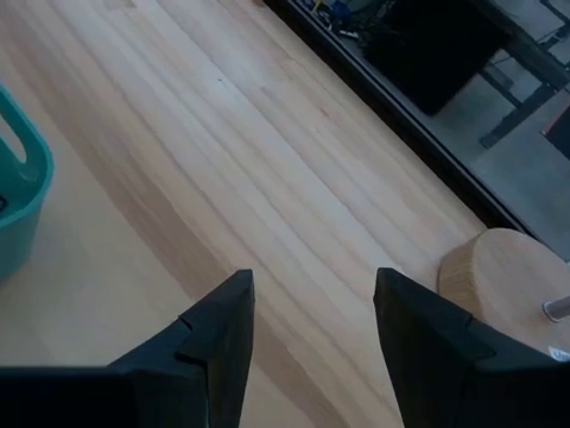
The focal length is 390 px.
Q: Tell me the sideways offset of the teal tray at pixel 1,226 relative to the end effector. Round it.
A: 4 in left
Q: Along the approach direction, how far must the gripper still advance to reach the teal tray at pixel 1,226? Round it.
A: ~1 in
